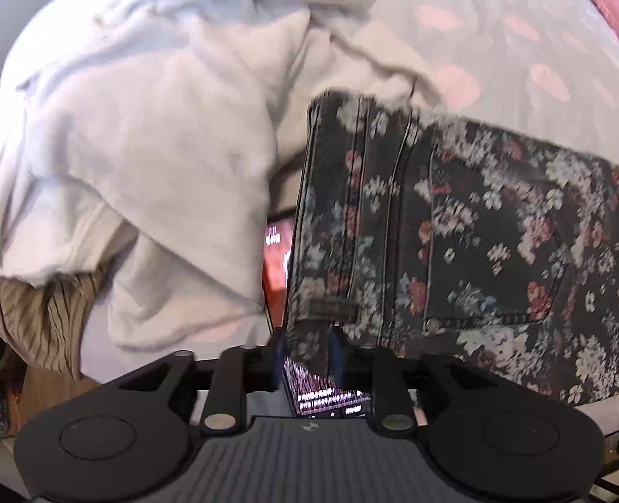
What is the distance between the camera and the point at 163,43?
I'd estimate 14.8 cm.

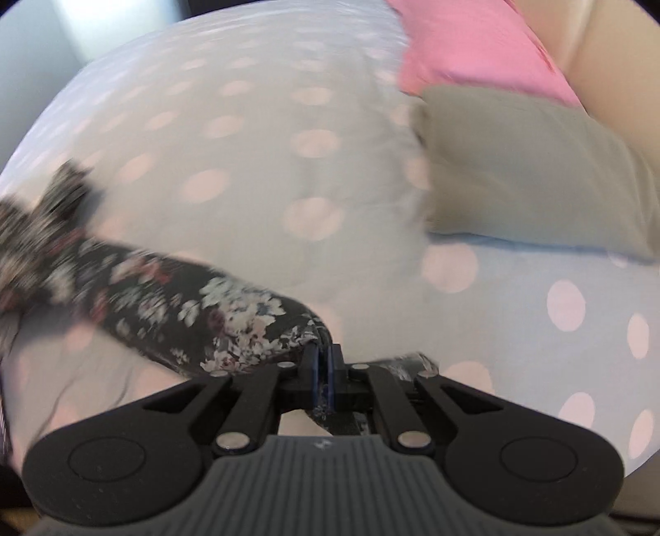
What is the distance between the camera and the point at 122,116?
I'd estimate 54.9 cm.

